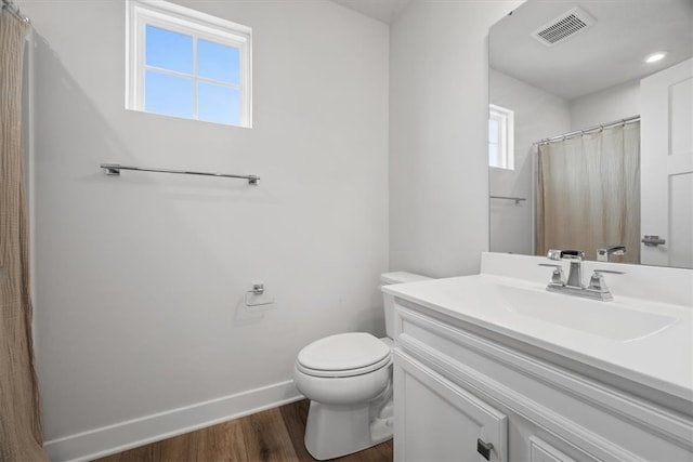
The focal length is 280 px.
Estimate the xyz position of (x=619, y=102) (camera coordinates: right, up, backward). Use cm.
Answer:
(90, 42, -93)

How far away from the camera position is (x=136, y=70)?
1.42m

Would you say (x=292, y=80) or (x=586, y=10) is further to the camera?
(x=292, y=80)

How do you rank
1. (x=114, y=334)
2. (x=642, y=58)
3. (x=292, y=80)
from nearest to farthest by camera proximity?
1. (x=642, y=58)
2. (x=114, y=334)
3. (x=292, y=80)

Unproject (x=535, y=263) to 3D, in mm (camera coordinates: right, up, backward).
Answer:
(748, -129, -1125)

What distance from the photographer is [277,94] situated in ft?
5.36

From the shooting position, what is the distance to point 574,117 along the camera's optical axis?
40.8 inches

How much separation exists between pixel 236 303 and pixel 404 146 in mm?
1389

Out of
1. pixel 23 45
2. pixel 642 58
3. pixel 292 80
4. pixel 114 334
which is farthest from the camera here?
pixel 292 80

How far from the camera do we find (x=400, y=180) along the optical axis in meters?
1.89

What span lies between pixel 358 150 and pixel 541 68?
1.03 metres

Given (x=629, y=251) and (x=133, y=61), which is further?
(x=133, y=61)

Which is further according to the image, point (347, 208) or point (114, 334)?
point (347, 208)

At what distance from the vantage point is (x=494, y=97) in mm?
1296

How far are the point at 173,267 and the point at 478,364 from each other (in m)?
1.40

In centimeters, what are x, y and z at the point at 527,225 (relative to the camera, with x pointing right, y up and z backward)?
(76, 2, -119)

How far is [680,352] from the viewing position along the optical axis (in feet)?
1.70

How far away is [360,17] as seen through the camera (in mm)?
1864

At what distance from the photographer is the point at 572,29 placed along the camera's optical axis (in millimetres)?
1044

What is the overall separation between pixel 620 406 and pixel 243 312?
1.52 meters

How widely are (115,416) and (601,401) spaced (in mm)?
1821

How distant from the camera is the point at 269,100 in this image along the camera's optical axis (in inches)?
63.5

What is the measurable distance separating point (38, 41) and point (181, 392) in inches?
66.4
